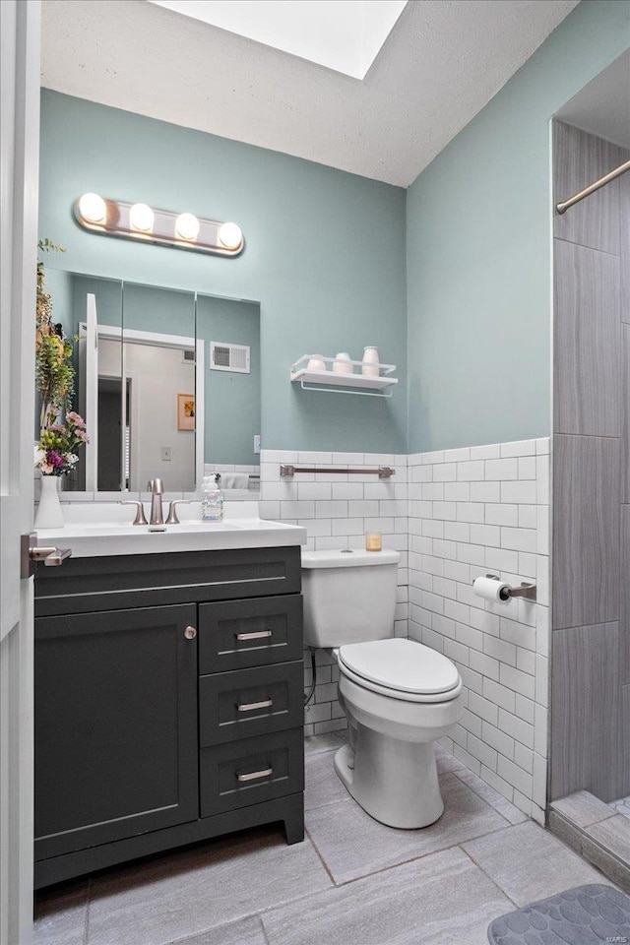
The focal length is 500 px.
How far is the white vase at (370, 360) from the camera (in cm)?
219.5
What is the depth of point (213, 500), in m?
1.944
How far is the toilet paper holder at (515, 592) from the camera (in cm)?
163.9
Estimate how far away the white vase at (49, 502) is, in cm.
169.4
